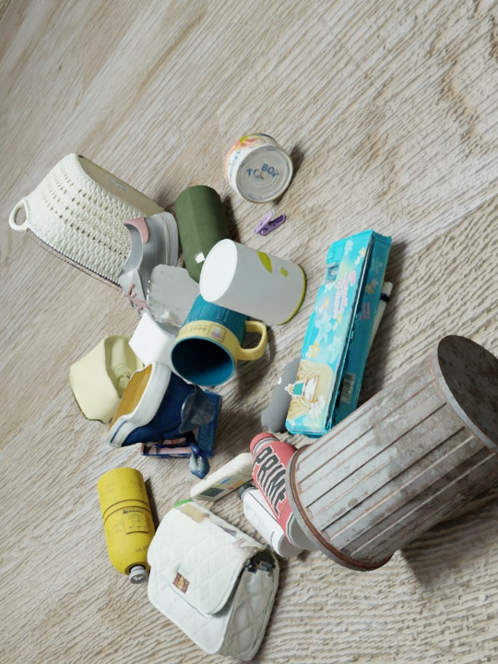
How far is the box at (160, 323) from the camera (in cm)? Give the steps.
Opposite edges: (180, 266), (149, 364)
Real size ≈ 14.5 cm
Apparent size = √((180 - 149)² + (364 - 266)²) = 103 px
Focal length ≈ 850 px
Depth = focal length · real size / apparent size = 850 · 14.5 / 103 = 119.7 cm
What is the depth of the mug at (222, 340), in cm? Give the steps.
Opposite edges: (185, 320), (263, 354)
Real size ≈ 10.9 cm
Apparent size = √((263 - 185)² + (354 - 320)²) = 85 px
Depth = focal length · real size / apparent size = 850 · 10.9 / 85 = 109.0 cm
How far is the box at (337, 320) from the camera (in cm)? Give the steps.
Opposite edges: (367, 229), (315, 436)
Real size ≈ 23.2 cm
Apparent size = √((367 - 315)² + (436 - 229)²) = 213 px
Depth = focal length · real size / apparent size = 850 · 23.2 / 213 = 92.6 cm
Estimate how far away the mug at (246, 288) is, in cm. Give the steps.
Opposite edges: (203, 264), (302, 302)
Real size ≈ 13.1 cm
Apparent size = √((302 - 203)² + (302 - 264)²) = 106 px
Depth = focal length · real size / apparent size = 850 · 13.1 / 106 = 105.0 cm
